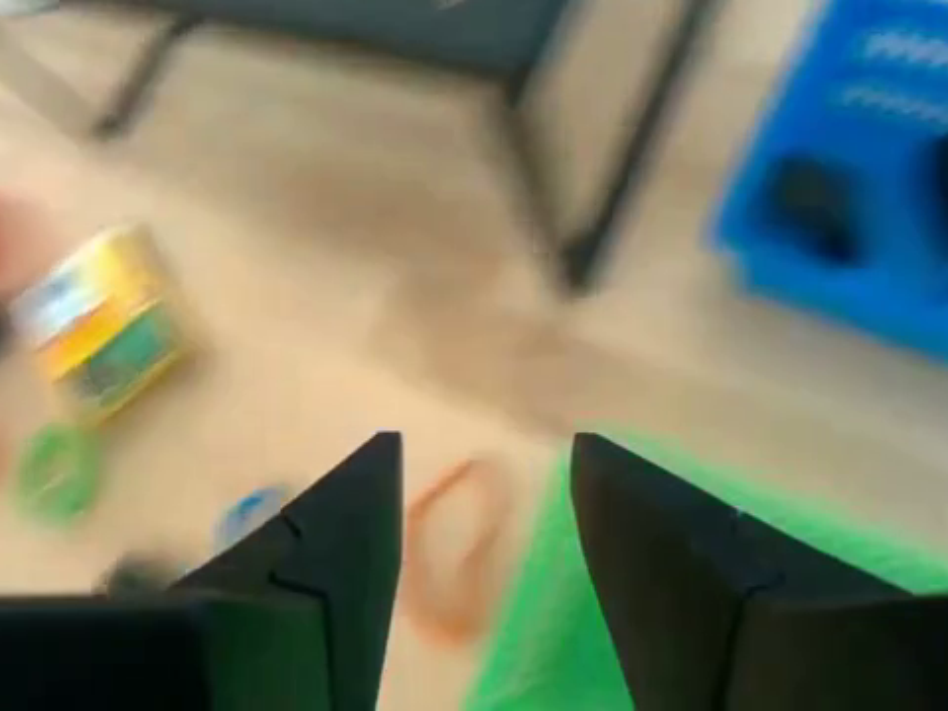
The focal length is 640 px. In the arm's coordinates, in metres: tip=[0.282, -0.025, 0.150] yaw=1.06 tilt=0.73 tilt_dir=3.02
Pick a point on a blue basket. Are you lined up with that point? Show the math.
Blue basket: pixel (919, 70)
Spot straight below the gripper: (594, 516)
Gap right in the picture ~ 0.134 m
Gap up in the picture ~ 0.160 m
Picture right, in the arm's axes = (cos(yaw), sin(yaw)) = (cos(1.06), sin(1.06)) = (0.489, 0.872)
Picture up, in the arm's axes = (-sin(yaw), cos(yaw)) = (-0.872, 0.489)
Move = gap right * picture right + gap up * picture up = 0.134 * (0.489, 0.872) + 0.160 * (-0.872, 0.489) = (-0.074, 0.195) m
New position = tip + move = (0.282, -0.025) + (-0.074, 0.195) = (0.208, 0.170) m
Distance to move = sqrt((-0.074)**2 + 0.195**2) = 0.209 m
Lined up (within 0.02 m)? 0.209 >= 0.02, so no
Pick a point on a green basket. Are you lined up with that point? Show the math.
Green basket: pixel (550, 670)
Spot straight below the gripper: (594, 516)
Gap right in the picture ~ -0.020 m
Gap up in the picture ~ -0.057 m
Picture right, in the arm's axes = (cos(yaw), sin(yaw)) = (cos(1.06), sin(1.06)) = (0.489, 0.872)
Picture up, in the arm's axes = (-sin(yaw), cos(yaw)) = (-0.872, 0.489)
Move = gap right * picture right + gap up * picture up = -0.020 * (0.489, 0.872) + (-0.057) * (-0.872, 0.489) = (0.040, -0.045) m
New position = tip + move = (0.282, -0.025) + (0.040, -0.045) = (0.322, -0.070) m
Distance to move = sqrt(0.040**2 + (-0.045)**2) = 0.060 m
Lined up (within 0.02 m)? 0.060 >= 0.02, so no
